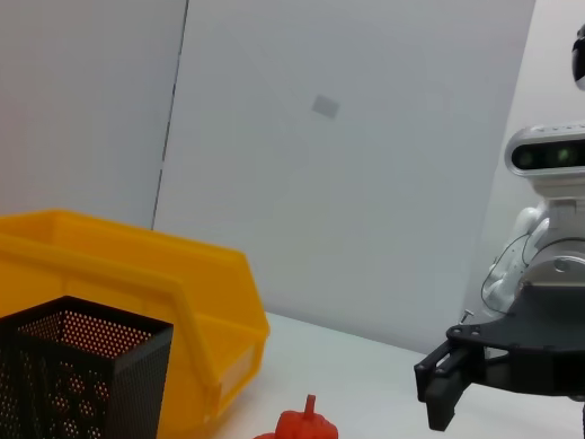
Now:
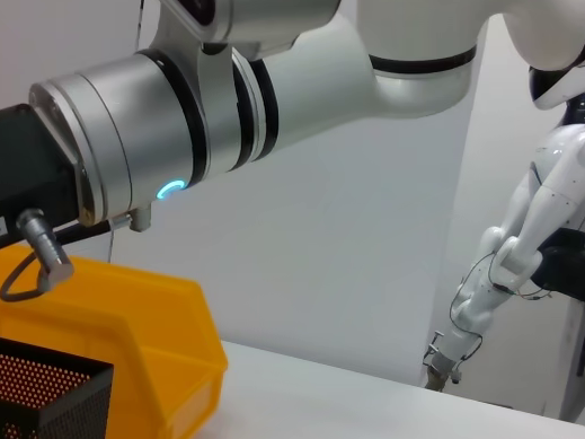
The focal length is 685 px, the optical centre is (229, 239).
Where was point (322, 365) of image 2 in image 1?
[356, 336]
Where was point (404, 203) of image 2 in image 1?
[443, 182]
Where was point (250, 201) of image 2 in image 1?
[291, 176]
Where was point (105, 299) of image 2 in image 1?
[155, 265]
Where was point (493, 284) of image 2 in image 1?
[525, 265]
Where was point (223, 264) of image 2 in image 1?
[262, 236]
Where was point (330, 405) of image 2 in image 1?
[364, 374]
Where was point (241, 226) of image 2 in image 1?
[281, 200]
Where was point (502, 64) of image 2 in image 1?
[545, 42]
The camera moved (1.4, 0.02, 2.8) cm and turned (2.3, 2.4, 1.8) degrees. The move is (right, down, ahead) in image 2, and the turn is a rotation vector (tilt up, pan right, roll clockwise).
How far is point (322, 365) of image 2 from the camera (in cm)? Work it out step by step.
Same point in image 1: (356, 336)
Lens distortion: small
Without the rotation = (356, 336) rotated by (-2.3, -2.4, -1.8) degrees = (331, 360)
Shift in x = 331 − 322 = 9 px, too small to triangulate
Depth ≈ 79.2 cm
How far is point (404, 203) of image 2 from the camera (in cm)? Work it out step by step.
Same point in image 1: (443, 182)
Lens distortion: small
Without the rotation = (443, 182) rotated by (-2.3, -2.4, -1.8) degrees = (410, 204)
Shift in x = 410 − 404 = 6 px, too small to triangulate
Depth ≈ 77.6 cm
